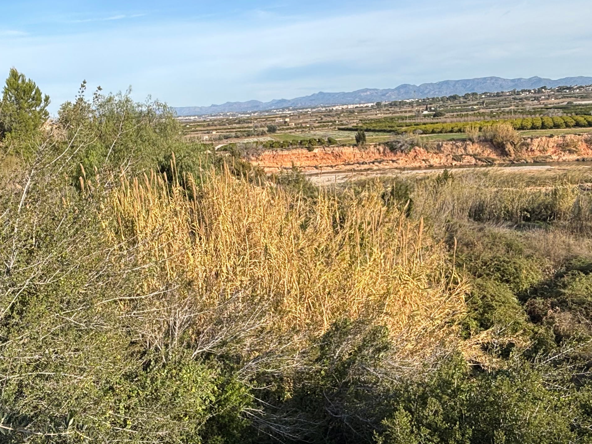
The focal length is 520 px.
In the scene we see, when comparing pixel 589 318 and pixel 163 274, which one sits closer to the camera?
pixel 163 274

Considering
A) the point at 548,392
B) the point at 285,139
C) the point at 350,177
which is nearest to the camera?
the point at 548,392

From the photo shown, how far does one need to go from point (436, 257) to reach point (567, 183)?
38.4 ft

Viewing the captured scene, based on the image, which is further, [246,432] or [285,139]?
[285,139]

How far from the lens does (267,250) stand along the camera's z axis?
6.12m

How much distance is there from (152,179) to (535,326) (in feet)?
20.8

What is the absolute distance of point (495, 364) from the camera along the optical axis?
6422 millimetres

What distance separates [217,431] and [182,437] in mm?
499

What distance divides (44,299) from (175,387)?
148 cm

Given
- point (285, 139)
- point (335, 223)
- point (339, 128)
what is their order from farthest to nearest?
point (339, 128), point (285, 139), point (335, 223)

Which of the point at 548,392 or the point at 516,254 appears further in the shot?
the point at 516,254

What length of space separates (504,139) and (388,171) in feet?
29.5

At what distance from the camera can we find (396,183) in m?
14.0

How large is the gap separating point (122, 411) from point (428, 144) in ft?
93.3

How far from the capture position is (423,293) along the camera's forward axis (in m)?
6.74

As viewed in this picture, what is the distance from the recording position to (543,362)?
244 inches

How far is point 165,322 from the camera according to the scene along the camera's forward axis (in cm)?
493

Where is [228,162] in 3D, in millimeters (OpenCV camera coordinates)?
(-1282, -1098, 9434)

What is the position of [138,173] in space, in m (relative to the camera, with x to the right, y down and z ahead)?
(-2.48, -0.75, 7.88)

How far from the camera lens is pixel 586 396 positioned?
15.8 feet

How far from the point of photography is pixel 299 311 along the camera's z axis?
5.83 meters

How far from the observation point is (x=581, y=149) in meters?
28.0

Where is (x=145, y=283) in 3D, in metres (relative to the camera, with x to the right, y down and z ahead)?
(-1.42, 0.58, 4.71)
